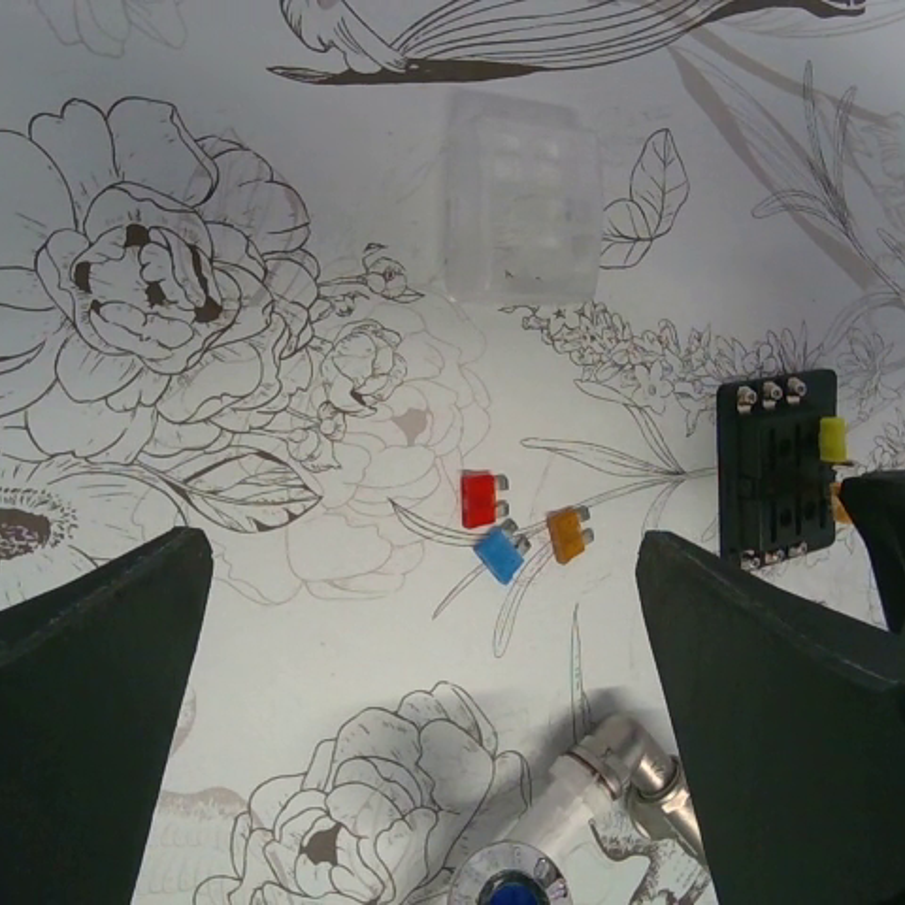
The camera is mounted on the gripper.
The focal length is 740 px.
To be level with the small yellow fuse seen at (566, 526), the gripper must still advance 3.2 inches.
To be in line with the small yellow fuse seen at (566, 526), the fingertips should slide 2.3 inches right.
